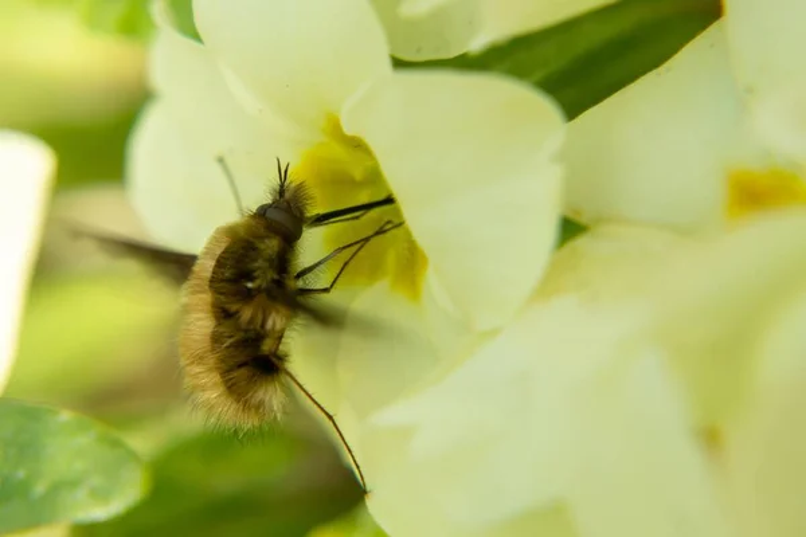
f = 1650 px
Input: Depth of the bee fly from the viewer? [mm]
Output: Relative to the camera, the bee fly sits at a depth of 72 millimetres.
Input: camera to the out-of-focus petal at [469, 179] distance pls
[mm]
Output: From the look of it, the out-of-focus petal at [469, 179] is 61 millimetres from the camera.
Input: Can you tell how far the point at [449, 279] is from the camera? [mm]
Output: Relative to the camera, the point at [449, 279] sits at a depth of 63 millimetres.
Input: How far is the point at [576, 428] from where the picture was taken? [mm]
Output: From the viewpoint of this photo, the point at [576, 428] is 58 millimetres away.
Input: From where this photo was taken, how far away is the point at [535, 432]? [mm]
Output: The range from the camera to the point at [535, 432] is 58 millimetres.
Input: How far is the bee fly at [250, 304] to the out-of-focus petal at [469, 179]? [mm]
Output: distance from the bee fly at [250, 304] to the out-of-focus petal at [469, 179] is roughly 15 millimetres
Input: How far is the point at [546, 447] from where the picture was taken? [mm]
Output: From the viewpoint of this photo, the point at [546, 447] is 58 millimetres away.
